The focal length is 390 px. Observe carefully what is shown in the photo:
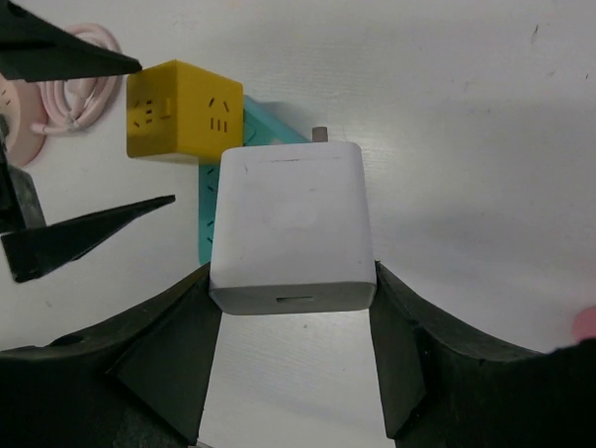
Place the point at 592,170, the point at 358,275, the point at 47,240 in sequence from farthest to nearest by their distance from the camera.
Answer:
1. the point at 592,170
2. the point at 47,240
3. the point at 358,275

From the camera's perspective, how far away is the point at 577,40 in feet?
0.781

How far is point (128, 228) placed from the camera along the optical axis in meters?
0.390

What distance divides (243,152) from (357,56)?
19.2cm

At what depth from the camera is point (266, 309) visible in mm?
139

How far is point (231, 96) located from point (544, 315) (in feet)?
0.861

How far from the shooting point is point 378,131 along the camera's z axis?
29.0cm

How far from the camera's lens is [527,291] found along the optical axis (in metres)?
0.255

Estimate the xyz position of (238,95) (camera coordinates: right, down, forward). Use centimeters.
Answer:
(-4.3, -9.4, 28.6)

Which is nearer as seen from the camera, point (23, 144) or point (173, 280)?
point (173, 280)

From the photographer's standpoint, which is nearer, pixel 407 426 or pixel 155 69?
pixel 407 426

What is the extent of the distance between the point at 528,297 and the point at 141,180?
1.129 ft

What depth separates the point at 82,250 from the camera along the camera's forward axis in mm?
199

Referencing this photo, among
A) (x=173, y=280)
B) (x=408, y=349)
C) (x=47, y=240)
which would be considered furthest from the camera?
(x=173, y=280)

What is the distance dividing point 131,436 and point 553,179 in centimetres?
27.2

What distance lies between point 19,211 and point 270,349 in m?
0.211

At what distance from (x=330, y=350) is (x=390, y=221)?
4.53 inches

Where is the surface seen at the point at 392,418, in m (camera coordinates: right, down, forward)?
(0.025, 0.052, 0.102)

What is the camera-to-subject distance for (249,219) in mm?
132

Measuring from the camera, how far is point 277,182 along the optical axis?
0.137 m

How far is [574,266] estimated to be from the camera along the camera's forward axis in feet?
0.800

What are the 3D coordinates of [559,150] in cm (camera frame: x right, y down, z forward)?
(17.0, -4.7, 24.4)

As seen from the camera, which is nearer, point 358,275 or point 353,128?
point 358,275
